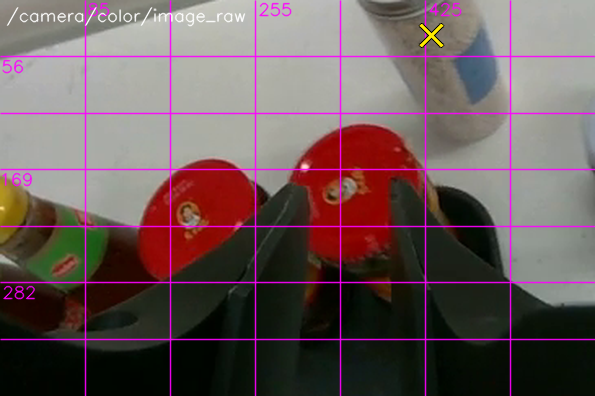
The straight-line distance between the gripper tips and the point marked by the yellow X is 20.7 centimetres.
